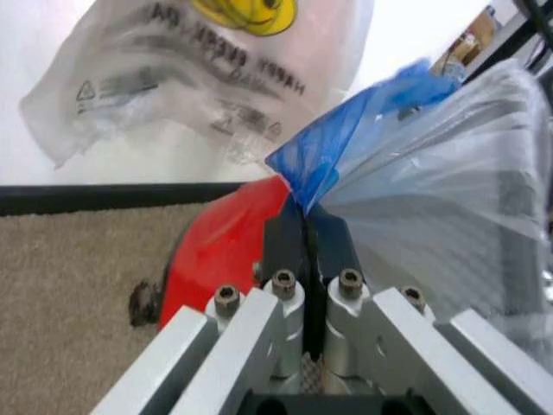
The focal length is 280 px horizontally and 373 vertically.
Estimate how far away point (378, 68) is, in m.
0.530
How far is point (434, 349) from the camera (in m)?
0.063
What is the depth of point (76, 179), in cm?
41.8
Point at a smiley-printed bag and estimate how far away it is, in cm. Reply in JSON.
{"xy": [243, 71], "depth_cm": 35.3}
